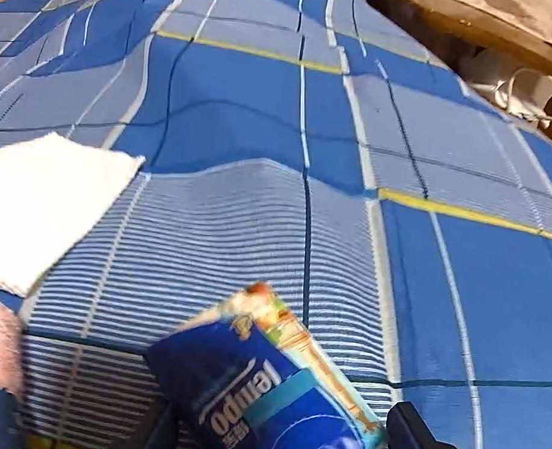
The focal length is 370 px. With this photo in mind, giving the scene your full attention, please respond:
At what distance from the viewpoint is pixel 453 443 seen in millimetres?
116

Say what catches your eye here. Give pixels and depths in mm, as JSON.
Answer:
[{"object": "blue tissue pack", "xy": [272, 398], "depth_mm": 103}]

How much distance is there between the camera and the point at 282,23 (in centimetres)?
34.1

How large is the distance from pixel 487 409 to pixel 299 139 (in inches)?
7.11

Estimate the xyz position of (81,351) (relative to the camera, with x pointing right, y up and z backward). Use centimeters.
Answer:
(-8.2, -4.9, -13.2)

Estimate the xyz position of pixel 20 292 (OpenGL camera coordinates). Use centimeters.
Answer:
(-12.1, -2.5, -14.3)

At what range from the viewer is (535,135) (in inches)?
12.29

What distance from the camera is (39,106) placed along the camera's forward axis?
0.862 ft

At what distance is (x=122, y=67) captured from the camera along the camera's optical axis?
0.295m

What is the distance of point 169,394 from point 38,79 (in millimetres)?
355

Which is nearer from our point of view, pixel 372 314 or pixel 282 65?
pixel 372 314

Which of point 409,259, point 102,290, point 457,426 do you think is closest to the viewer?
point 457,426

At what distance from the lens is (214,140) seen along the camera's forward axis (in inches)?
8.23

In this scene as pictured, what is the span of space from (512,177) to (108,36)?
40.7 cm

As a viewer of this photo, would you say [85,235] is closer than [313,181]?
Yes

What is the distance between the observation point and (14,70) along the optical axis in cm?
37.2

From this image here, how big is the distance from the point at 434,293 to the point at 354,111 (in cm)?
15.4

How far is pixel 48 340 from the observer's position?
0.438 feet
